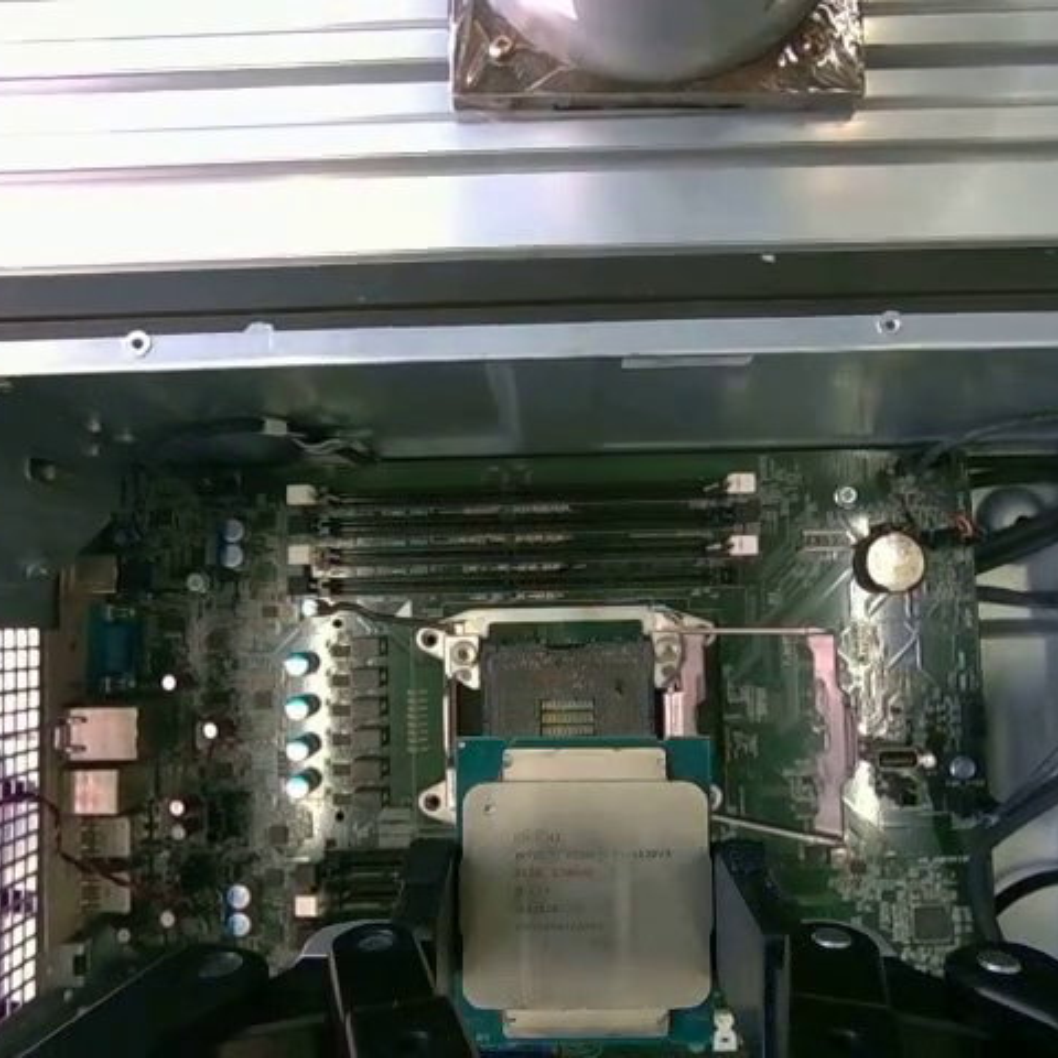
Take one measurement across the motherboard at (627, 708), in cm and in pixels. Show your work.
Real size: about 30.0 cm
Edges: (80, 703), (982, 712)
Size in pixels = sqrt((982 - 80)^2 + (712 - 703)^2) = 902 px
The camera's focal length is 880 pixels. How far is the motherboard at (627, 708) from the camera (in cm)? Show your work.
Distance = focal length * real size / size in pixels = 880 * 30.0 / 902 = 29.3 cm
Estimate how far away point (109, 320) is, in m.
0.162
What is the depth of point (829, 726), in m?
0.299
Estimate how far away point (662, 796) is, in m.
0.151
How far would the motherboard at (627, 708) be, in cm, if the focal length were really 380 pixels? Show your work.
Distance = focal length * real size / size in pixels = 380 * 30.0 / 902 = 12.6 cm
